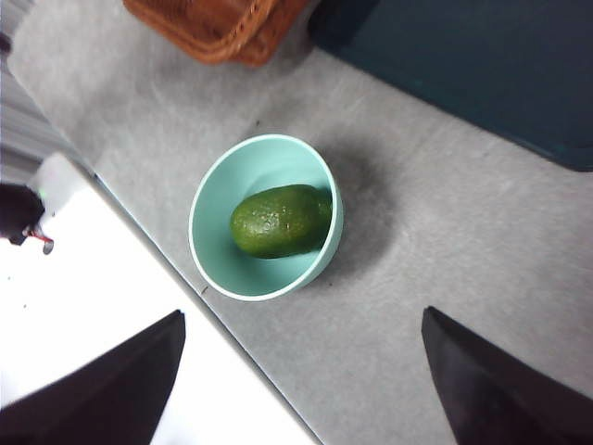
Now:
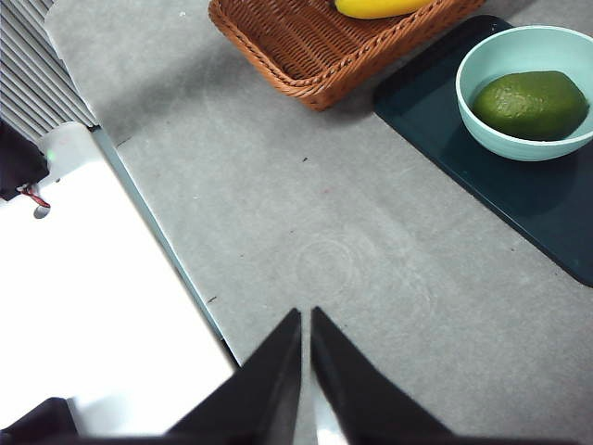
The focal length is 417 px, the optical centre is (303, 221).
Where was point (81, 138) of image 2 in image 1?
[64, 169]
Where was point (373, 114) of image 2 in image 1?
[315, 50]
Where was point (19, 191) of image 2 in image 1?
[25, 235]
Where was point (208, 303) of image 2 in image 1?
[203, 294]
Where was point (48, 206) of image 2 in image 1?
[52, 241]
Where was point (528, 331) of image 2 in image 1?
[519, 241]
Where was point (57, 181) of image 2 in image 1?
[54, 216]
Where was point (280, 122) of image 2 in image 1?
[226, 91]
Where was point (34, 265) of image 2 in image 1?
[55, 298]
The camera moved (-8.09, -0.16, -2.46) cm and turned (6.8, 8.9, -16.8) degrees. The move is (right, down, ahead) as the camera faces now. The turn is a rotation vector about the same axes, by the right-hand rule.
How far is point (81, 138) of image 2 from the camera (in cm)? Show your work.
In image 1: (64, 169)
Lens distortion: small
With the camera's turn undone = (64, 169) rotated by (-6.8, -8.9, 16.8) degrees = (-3, 133)
Parallax in x = -3 − 81 = -84 px
Pixels from centre = -3 − 303 = -306 px
Depth = (focal length × move right − pixels from centre × move ahead) ÷ parallax = (417 × (-8.09) − (-306) × (-2.46)) ÷ (-84) = (-3373.53 − 752.76) ÷ (-84) = -4126.29 ÷ (-84) = 49.1 cm
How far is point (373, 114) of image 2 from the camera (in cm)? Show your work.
In image 1: (315, 50)
Lens distortion: small
With the camera's turn undone = (315, 50) rotated by (-6.8, -8.9, 16.8) degrees = (292, 106)
Parallax in x = 292 − 373 = -81 px
Pixels from centre = 292 − 303 = -11 px
Depth = (focal length × move right − pixels from centre × move ahead) ÷ parallax = (417 × (-8.09) − (-11) × (-2.46)) ÷ (-81) = (-3373.53 − 27.06) ÷ (-81) = -3400.59 ÷ (-81) = 42.0 cm
